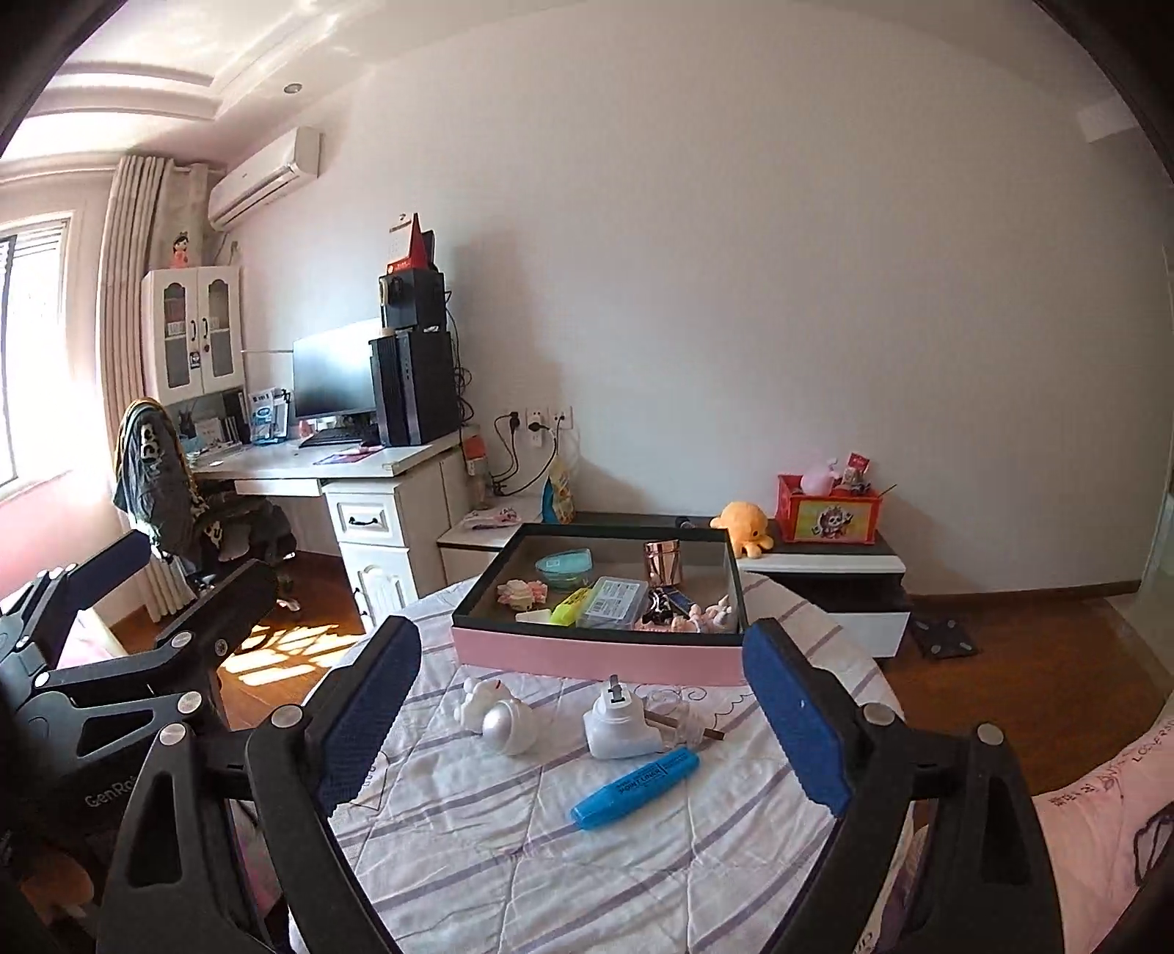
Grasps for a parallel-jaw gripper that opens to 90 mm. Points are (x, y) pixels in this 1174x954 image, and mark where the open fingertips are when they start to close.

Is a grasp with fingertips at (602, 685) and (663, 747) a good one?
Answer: Yes

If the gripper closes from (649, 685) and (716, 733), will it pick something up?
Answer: No

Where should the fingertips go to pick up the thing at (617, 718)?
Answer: [[617, 771], [626, 824]]

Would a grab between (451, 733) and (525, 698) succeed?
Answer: Yes

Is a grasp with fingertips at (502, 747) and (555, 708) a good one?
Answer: No

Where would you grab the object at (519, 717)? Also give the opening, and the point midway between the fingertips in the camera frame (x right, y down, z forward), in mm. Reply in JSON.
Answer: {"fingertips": [[467, 743], [528, 701]], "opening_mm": 67, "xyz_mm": [-65, 178, 334]}

